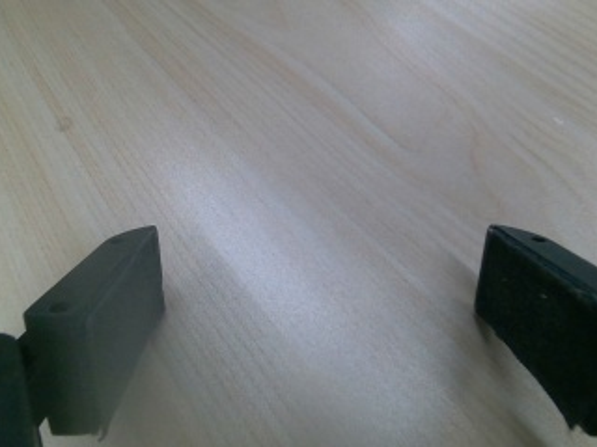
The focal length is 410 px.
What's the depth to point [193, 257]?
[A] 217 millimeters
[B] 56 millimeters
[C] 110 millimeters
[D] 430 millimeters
C
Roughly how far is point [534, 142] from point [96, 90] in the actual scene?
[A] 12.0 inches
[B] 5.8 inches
B
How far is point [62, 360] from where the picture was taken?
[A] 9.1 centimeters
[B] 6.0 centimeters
B
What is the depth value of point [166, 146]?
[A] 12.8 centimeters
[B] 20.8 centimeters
A
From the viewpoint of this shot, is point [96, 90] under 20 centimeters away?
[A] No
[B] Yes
B
